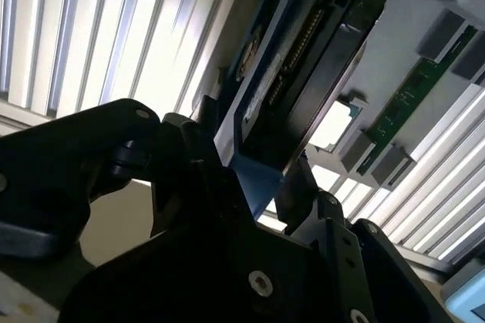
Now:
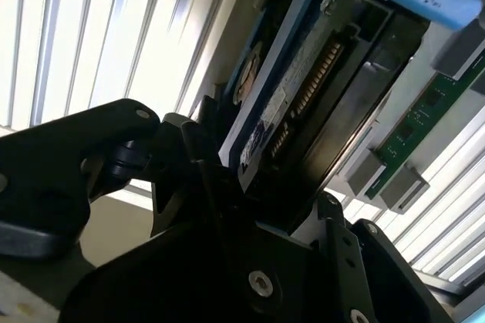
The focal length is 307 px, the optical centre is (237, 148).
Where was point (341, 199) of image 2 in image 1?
[336, 179]
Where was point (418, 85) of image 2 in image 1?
[404, 68]
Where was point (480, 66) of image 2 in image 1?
[458, 50]
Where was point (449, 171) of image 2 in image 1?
[435, 151]
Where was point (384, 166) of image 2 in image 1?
[374, 144]
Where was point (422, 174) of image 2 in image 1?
[410, 154]
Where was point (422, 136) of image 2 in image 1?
[408, 115]
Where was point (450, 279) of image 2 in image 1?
[439, 257]
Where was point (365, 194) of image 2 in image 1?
[357, 171]
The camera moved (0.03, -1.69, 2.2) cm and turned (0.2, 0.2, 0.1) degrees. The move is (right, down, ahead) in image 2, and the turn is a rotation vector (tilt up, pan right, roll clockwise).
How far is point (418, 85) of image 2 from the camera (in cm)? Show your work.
In image 1: (404, 68)
Lens distortion: small
With the camera's turn undone = (404, 68) rotated by (-0.2, -0.2, -0.1) degrees = (402, 69)
Parallax in x = 402 - 418 = -16 px
Pixels from centre = 402 - 237 = 165 px
Depth = (focal length * move right - pixels from centre * move ahead) / parallax = (307 * 0.03 - 165 * 2.2) / (-16) = (9.21 - 363) / (-16) = -353.79 / (-16) = 22.1 cm
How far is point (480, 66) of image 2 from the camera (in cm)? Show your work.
In image 1: (458, 50)
Lens distortion: small
With the camera's turn undone = (458, 50) rotated by (-0.2, -0.2, -0.1) degrees = (456, 51)
Parallax in x = 456 - 480 = -24 px
Pixels from centre = 456 - 237 = 219 px
Depth = (focal length * move right - pixels from centre * move ahead) / parallax = (307 * 0.03 - 219 * 2.2) / (-24) = (9.21 - 481.8) / (-24) = -472.59 / (-24) = 19.7 cm
